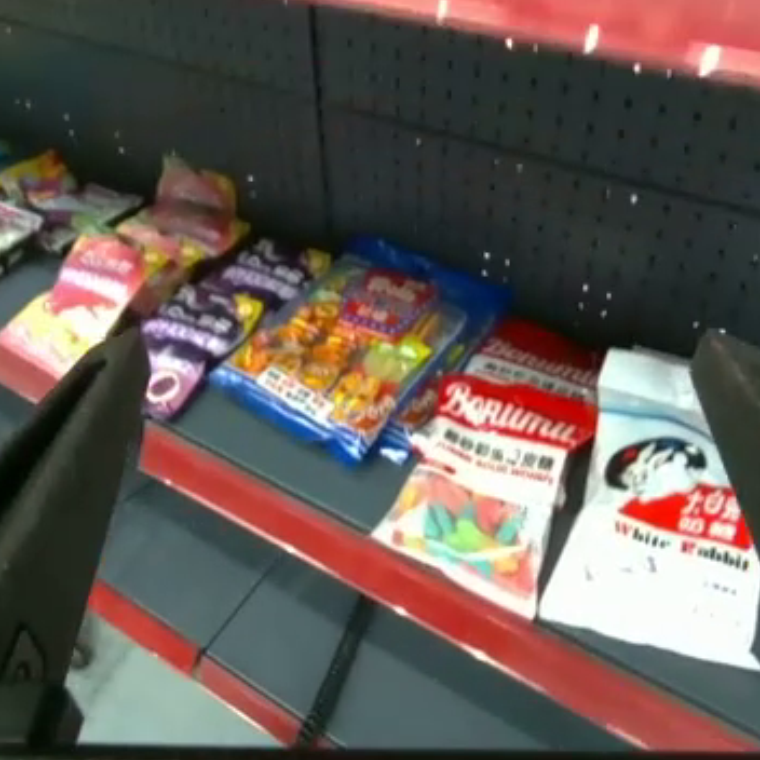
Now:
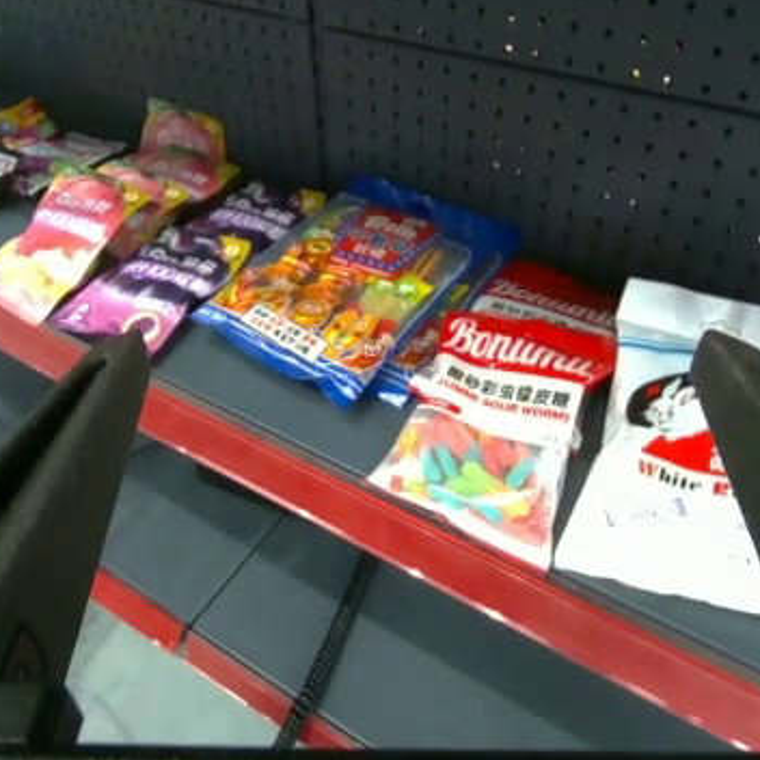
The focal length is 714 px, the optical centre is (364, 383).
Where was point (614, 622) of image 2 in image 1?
[592, 669]
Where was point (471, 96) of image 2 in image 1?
[466, 171]
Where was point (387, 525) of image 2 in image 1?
[389, 576]
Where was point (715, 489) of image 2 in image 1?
[683, 547]
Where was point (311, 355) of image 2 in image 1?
[320, 416]
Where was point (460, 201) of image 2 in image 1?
[457, 262]
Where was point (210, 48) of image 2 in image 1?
[223, 116]
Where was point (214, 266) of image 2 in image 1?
[229, 325]
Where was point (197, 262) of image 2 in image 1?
[212, 320]
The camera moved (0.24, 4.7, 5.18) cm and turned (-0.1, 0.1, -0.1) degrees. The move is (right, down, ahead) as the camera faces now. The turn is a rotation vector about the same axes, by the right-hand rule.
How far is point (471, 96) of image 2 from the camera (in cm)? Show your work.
In image 1: (466, 171)
Lens distortion: small
With the camera's turn undone = (466, 171) rotated by (0.1, -0.1, 0.1) degrees = (465, 170)
Shift in y = 170 - 96 = 74 px
Pixels from centre = 170 - 383 = -213 px
Depth = (focal length * move down - pixels from centre * move ahead) / shift = (714 * 4.7 - (-213) * 5.18) / 74 = (3355.8 - (-1103.34)) / 74 = 4459.14 / 74 = 60.3 cm
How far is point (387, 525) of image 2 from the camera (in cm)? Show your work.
In image 1: (389, 576)
Lens distortion: small
With the camera's turn undone = (389, 576) rotated by (0.1, -0.1, 0.1) degrees = (387, 575)
Shift in y = 575 - 525 = 50 px
Pixels from centre = 575 - 383 = 192 px
Depth = (focal length * move down - pixels from centre * move ahead) / shift = (714 * 4.7 - 192 * 5.18) / 50 = (3355.8 - 994.56) / 50 = 2361.24 / 50 = 47.2 cm
